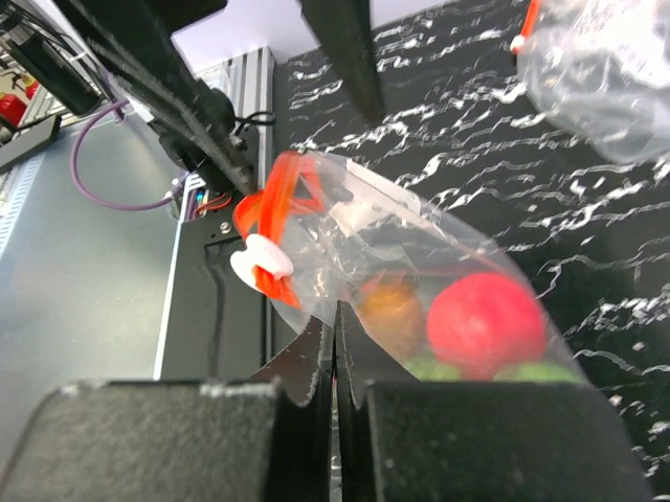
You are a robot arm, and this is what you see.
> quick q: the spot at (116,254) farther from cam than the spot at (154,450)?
yes
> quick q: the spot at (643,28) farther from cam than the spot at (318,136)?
no
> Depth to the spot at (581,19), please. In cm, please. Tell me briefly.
The spot at (581,19) has a depth from the camera of 45.0 centimeters.
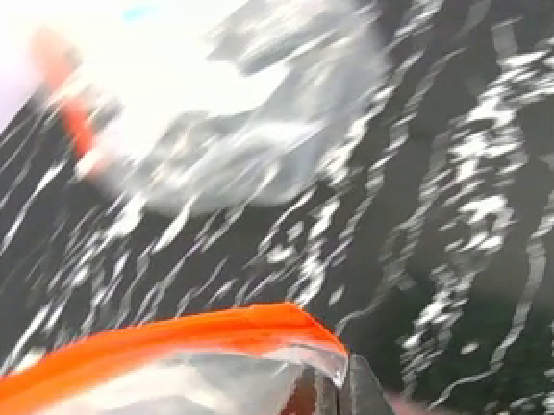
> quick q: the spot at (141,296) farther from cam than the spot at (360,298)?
yes
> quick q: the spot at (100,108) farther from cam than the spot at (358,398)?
yes
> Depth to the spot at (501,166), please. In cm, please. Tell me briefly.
The spot at (501,166) has a depth from the camera of 50.5 centimeters.
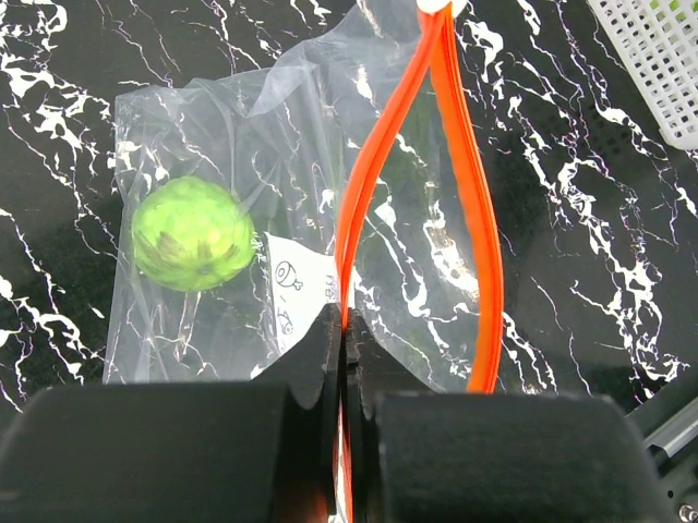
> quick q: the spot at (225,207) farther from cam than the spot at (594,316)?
no
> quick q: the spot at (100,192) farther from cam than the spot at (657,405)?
no
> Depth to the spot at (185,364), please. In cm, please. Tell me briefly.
The spot at (185,364) has a depth from the camera of 30.0 centimeters.
